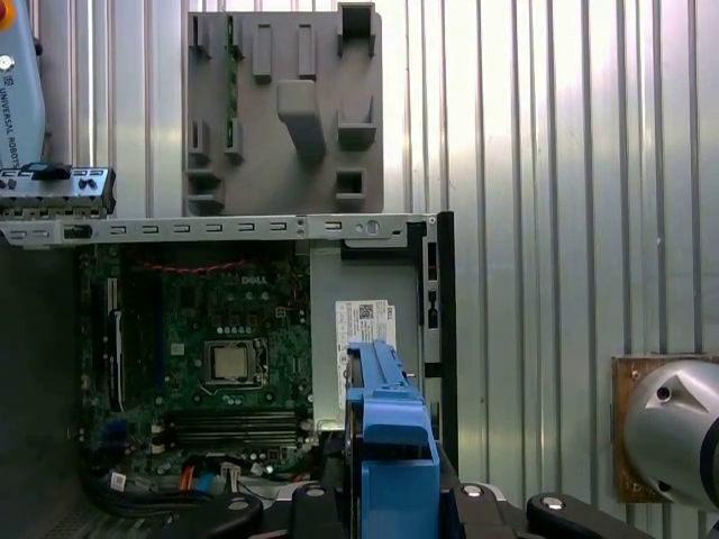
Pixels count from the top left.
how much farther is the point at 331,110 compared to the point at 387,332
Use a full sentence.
Compared with the point at 387,332, the point at 331,110 is farther from the lens by 150 millimeters.
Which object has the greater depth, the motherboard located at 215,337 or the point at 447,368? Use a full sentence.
When the motherboard located at 215,337 and the point at 447,368 are compared by camera distance, the farther is the motherboard located at 215,337.
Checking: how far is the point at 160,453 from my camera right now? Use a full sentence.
Measured from the camera, the point at 160,453 is 447 millimeters away.
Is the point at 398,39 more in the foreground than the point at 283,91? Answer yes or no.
no
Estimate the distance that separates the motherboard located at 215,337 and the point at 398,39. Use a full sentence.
The vector from the motherboard located at 215,337 to the point at 398,39 has a length of 372 millimeters.
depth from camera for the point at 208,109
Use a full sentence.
Seen from the camera, the point at 208,109 lies at a depth of 466 millimeters.
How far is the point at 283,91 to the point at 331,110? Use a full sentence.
A string stretched from the point at 283,91 to the point at 331,110 would measure 145 millimeters.
